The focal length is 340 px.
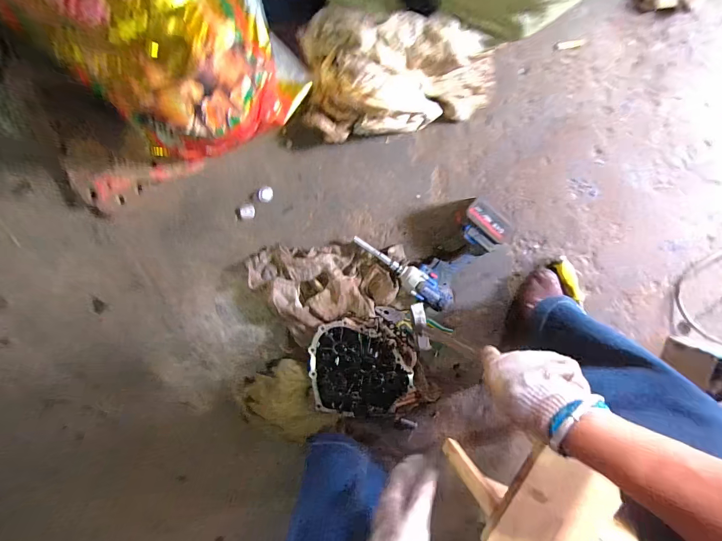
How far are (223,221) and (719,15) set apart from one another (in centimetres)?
113.7

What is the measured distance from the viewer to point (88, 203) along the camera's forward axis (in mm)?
785

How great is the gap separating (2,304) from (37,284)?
3.67 inches

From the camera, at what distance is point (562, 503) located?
0.624m

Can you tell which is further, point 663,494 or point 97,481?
point 97,481

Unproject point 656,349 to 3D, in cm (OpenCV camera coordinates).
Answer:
(68.7, 18.4, 80.2)

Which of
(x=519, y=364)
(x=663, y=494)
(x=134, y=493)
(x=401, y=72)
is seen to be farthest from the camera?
(x=134, y=493)

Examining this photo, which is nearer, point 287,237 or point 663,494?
point 663,494

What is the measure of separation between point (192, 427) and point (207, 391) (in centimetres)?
8.8

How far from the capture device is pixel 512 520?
24.53 inches

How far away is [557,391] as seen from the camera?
343mm

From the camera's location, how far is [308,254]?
796 mm

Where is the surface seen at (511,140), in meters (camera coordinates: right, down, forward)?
(0.332, -0.286, 0.758)

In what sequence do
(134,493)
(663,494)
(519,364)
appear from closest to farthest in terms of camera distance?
(663,494)
(519,364)
(134,493)

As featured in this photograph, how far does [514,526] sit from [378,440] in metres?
0.309

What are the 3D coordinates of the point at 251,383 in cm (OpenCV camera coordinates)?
(-27.2, 28.0, 85.1)

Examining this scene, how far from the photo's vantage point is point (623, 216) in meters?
0.777

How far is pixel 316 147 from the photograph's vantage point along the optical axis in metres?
0.780

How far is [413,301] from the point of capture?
81.2 centimetres

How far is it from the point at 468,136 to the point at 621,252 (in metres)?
0.445

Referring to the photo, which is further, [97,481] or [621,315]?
[621,315]

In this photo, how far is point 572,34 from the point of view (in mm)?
719

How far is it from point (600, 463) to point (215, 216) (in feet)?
2.655
